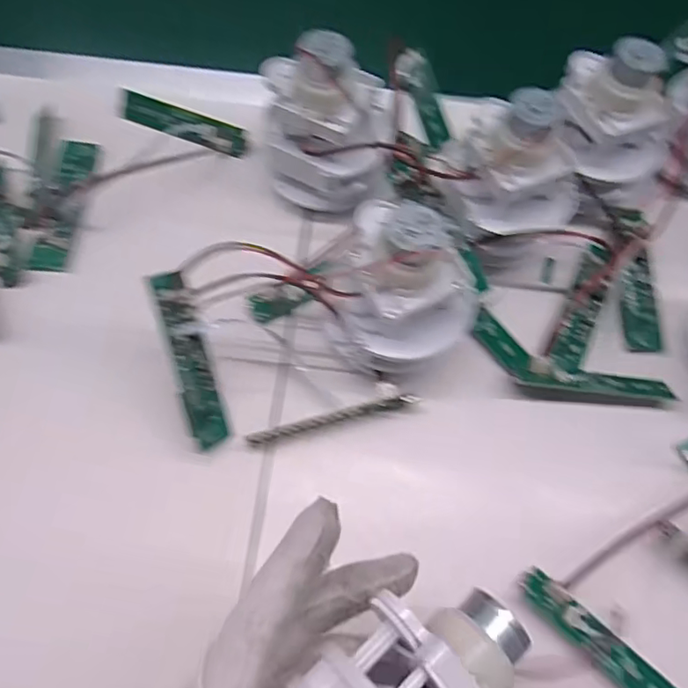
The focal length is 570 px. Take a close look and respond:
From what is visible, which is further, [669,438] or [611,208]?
[611,208]

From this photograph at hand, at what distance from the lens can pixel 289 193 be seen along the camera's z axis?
0.330m

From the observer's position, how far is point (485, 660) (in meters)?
0.169

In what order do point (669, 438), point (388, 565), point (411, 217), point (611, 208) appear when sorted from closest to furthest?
point (388, 565), point (411, 217), point (669, 438), point (611, 208)

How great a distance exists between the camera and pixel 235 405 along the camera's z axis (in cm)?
28.3

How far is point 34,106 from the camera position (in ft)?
1.168

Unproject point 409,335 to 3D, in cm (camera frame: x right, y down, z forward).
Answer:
(3.1, -0.4, 26.8)

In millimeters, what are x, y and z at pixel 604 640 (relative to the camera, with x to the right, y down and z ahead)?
(112, 127, 246)

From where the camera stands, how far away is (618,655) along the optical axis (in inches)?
9.63

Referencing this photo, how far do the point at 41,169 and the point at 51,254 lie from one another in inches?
2.37

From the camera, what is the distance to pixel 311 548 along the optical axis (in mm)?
177

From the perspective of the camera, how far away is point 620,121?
0.977 ft

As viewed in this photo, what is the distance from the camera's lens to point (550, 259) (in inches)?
13.07

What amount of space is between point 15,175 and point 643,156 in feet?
1.183

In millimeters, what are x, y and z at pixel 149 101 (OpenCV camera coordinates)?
(-120, -149, 353)

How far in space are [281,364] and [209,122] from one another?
16.4 cm

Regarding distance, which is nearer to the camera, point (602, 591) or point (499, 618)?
point (499, 618)

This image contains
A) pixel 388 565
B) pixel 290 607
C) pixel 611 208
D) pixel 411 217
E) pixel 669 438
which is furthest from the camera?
pixel 611 208

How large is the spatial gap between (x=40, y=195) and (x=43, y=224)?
0.023 metres

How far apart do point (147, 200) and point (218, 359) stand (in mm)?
123

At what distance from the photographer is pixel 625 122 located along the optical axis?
298 millimetres

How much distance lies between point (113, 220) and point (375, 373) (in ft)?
0.579

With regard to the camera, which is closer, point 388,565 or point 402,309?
point 388,565
